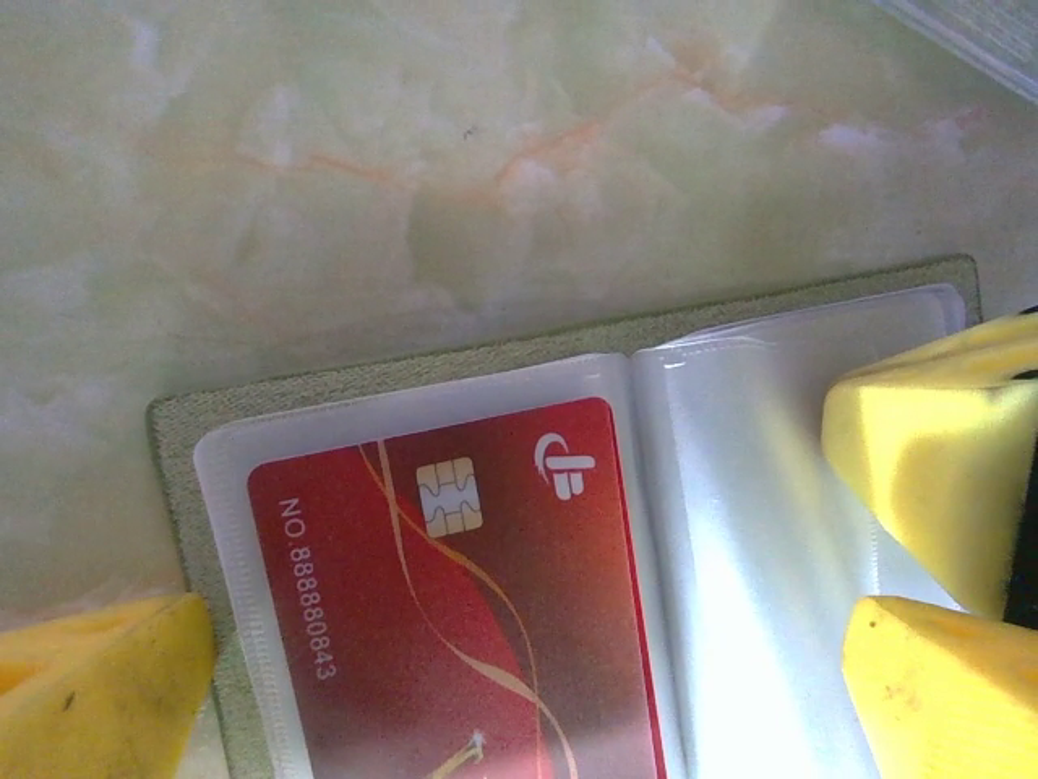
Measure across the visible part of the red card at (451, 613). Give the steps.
Physical span ≈ 5.9 cm
Edges: (285, 639), (636, 586)
Span in pixels = √((636 - 285)² + (639 - 586)²) = 355 px
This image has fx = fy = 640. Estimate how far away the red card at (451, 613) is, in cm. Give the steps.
Distance from the camera = focal length × physical span / span in pixels = 640 × 5.9 / 355 = 10.6 cm
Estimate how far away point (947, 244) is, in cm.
13.3
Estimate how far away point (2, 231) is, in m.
0.086
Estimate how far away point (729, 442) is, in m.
0.120
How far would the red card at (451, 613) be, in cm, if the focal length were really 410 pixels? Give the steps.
Distance from the camera = focal length × physical span / span in pixels = 410 × 5.9 / 355 = 6.8 cm
